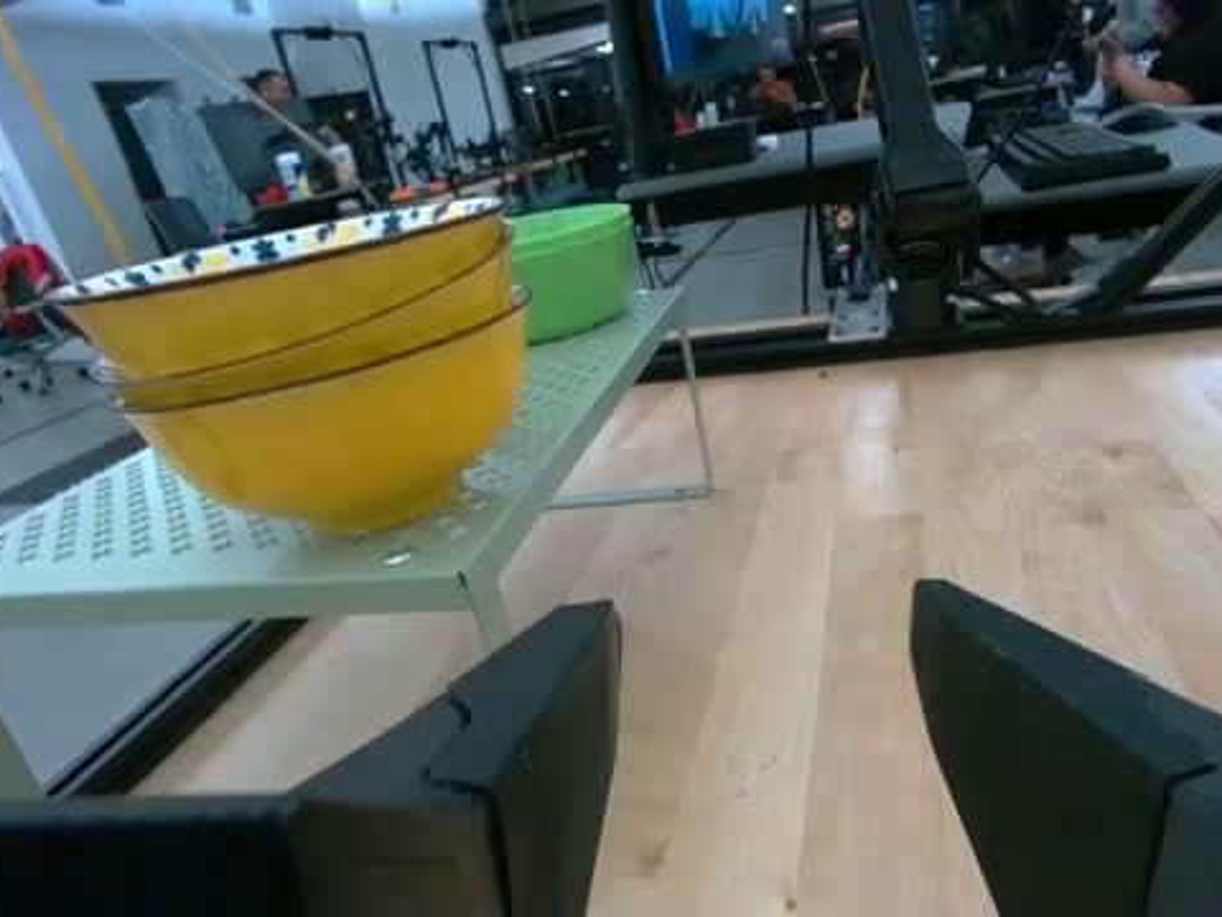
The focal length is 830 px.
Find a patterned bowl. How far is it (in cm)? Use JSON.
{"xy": [184, 314], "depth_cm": 18.3}
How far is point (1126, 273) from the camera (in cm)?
66.7
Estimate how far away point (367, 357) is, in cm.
19.8
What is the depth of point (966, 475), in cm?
50.5
